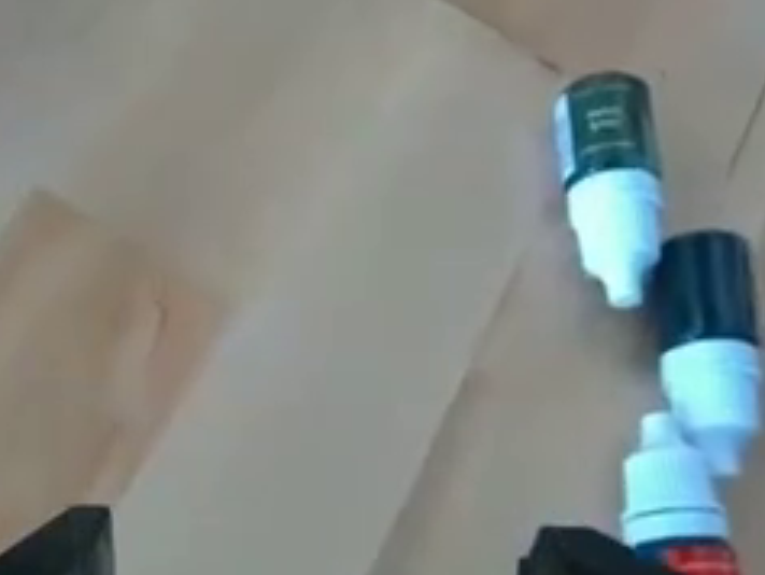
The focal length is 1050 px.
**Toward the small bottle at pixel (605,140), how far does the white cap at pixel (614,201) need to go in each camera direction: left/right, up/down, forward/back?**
Left: 0 mm; up: 14 mm; forward: 5 mm

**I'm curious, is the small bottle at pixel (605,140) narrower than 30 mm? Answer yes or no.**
Yes

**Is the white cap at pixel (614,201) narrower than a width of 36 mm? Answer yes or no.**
Yes

